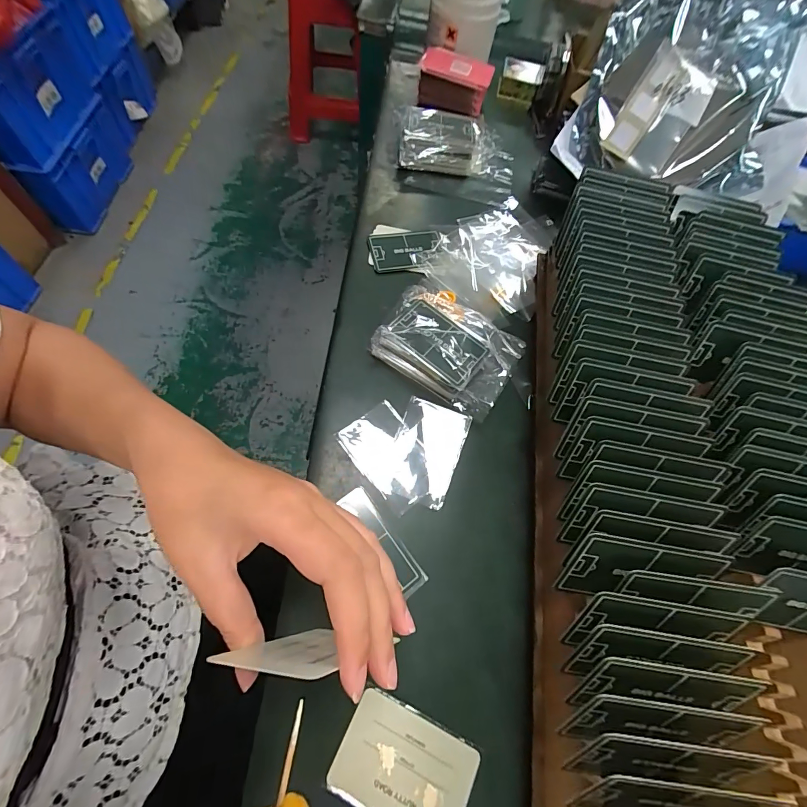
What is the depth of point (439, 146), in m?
0.46
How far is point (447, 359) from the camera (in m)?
0.34
